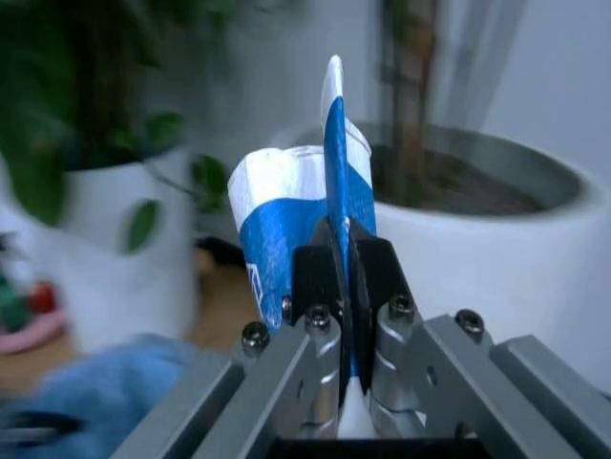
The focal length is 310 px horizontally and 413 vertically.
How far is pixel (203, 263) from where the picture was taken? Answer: Depth: 120.0 cm.
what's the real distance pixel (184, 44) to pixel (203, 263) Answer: roughly 59.4 cm
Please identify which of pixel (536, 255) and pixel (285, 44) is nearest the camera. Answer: I'd say pixel (536, 255).
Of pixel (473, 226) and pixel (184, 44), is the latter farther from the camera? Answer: yes
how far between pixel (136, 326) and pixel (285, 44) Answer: That's roughly 70.9 cm.
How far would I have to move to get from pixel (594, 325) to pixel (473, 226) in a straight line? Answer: Close to 69.4 cm.
